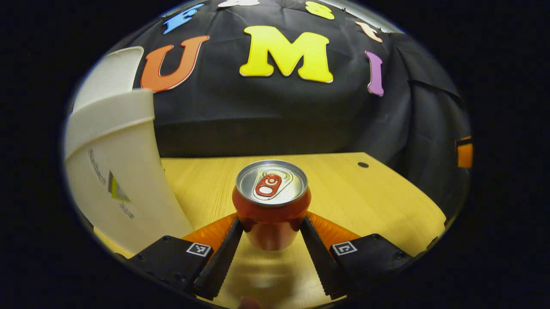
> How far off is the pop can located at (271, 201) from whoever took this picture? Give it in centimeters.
8.7 centimeters.
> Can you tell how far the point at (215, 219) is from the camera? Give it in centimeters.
24.9 centimeters.
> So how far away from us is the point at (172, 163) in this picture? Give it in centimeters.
44.8 centimeters.
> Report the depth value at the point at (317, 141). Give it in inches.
21.2 inches.
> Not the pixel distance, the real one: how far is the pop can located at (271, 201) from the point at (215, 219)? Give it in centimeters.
23.8 centimeters.
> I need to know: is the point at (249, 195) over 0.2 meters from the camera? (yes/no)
No.
